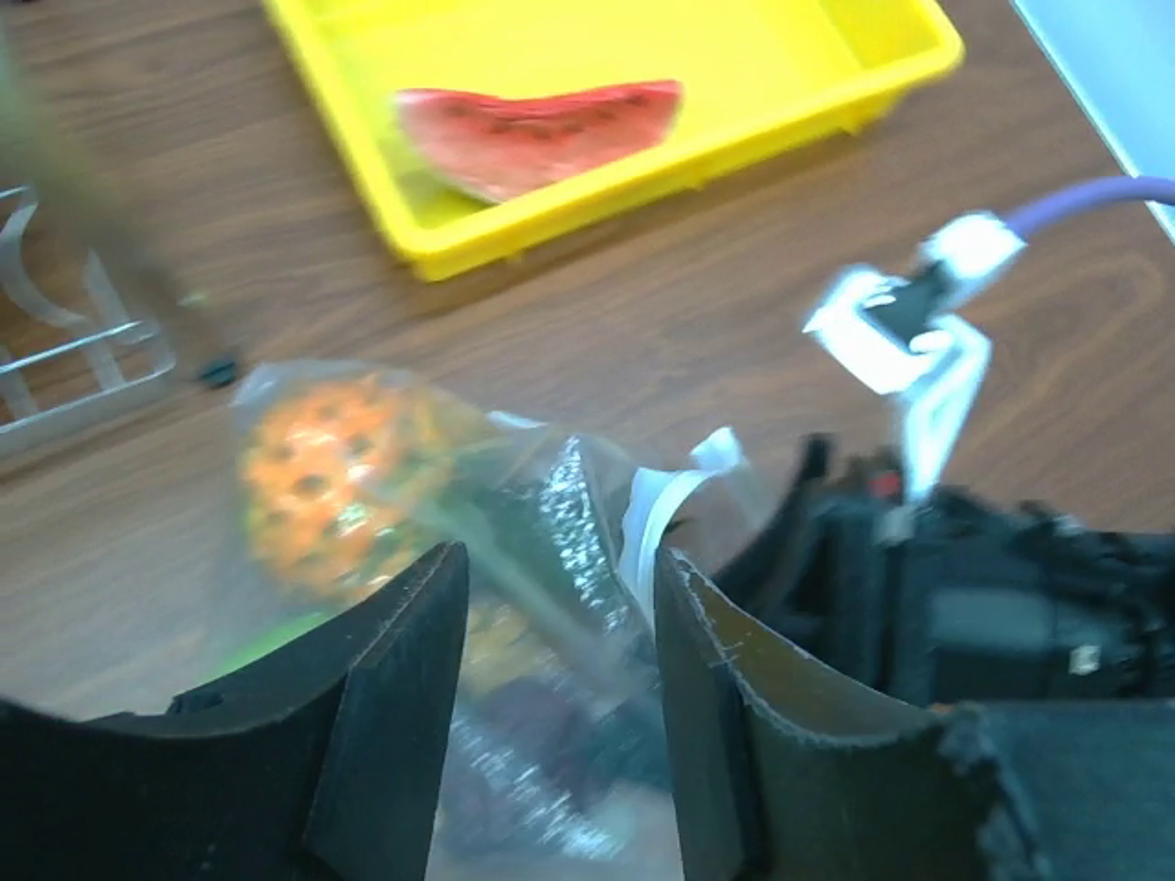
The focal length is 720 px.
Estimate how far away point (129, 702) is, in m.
0.321
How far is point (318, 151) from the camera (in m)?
0.408
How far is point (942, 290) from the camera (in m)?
0.190
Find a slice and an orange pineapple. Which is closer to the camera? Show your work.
Slice: pixel (533, 133), depth ≈ 37.2 cm
Orange pineapple: pixel (335, 470), depth ≈ 30.7 cm
Depths: 30.7 < 37.2
Closer: orange pineapple
